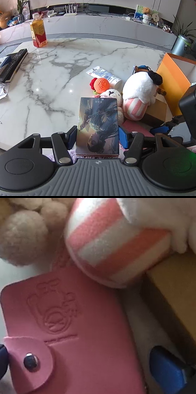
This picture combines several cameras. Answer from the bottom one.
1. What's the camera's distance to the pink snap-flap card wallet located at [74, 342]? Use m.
0.135 metres.
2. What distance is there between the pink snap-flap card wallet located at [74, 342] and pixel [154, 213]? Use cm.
7.9 centimetres.
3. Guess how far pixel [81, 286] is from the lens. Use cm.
15.8 centimetres.
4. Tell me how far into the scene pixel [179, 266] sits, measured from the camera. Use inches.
5.8 inches.
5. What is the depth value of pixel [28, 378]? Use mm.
126 millimetres.
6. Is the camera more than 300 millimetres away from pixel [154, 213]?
Nope.
